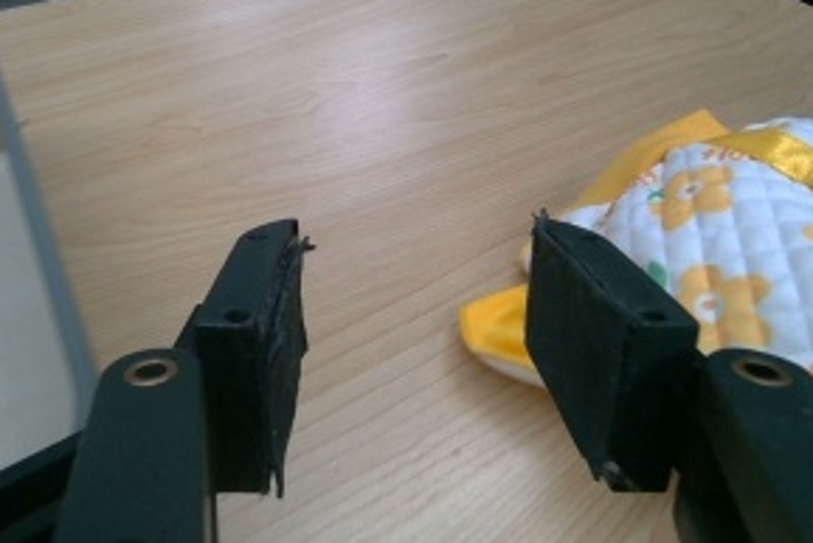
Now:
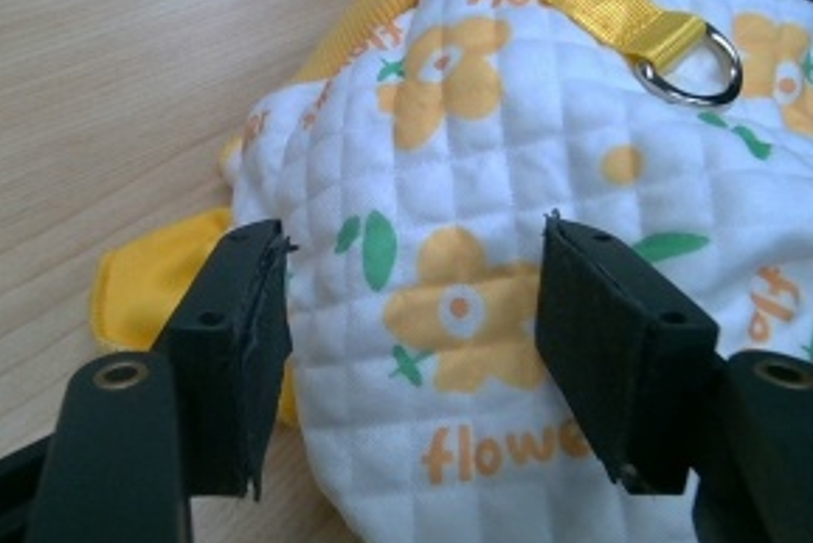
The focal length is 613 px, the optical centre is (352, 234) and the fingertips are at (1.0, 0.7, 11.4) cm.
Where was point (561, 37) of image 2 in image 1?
[766, 176]
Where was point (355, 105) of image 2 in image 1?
[636, 212]
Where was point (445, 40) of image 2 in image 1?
[691, 178]
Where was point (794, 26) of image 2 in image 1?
out of view
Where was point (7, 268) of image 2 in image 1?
[395, 313]
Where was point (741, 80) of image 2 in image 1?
out of view
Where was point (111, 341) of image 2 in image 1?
[476, 355]
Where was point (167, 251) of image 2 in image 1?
[499, 306]
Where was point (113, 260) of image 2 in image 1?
[467, 309]
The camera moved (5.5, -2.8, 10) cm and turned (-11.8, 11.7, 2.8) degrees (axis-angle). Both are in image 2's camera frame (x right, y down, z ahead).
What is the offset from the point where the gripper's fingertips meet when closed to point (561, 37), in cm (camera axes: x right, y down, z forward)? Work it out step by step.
In image 1: (766, 176)
Lens distortion: too large to triangulate
Estimated depth: about 11.9 cm
Right of the camera = (x - centre x) * depth / focal length = (561 - 352) * 11.9 / 613 = 4.1 cm
Down from the camera = (y - centre y) * depth / focal length = (37 - 234) * 11.9 / 613 = -3.8 cm
Offset = (right, down, depth) - fingertips = (4.1, -3.8, 11.9) - (1.0, 0.7, 11.4) = (3.1, -4.5, 0.5) cm
Would the fingertips close on that exact spot? no
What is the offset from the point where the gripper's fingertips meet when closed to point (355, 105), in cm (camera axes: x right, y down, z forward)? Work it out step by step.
In image 1: (636, 212)
Lens distortion: small
With the camera's turn undone = (636, 212) rotated by (11.8, -11.7, -2.8) degrees = (497, 78)
Shift in x = 497 - 355 = 142 px
Pixels from centre = 497 - 352 = 145 px
Depth = (focal length * move right - pixels from centre * move ahead) / shift = (613 * 5.5 - 145 * 10) / 142 = (3371.5 - 1450) / 142 = 1921.5 / 142 = 13.5 cm
Right of the camera = (x - centre x) * depth / focal length = (355 - 352) * 13.5 / 613 = 0.1 cm
Down from the camera = (y - centre y) * depth / focal length = (105 - 234) * 13.5 / 613 = -2.8 cm
Offset = (right, down, depth) - fingertips = (0.1, -2.8, 13.5) - (1.0, 0.7, 11.4) = (-0.9, -3.5, 2.1) cm
Would the fingertips close on that exact spot? no
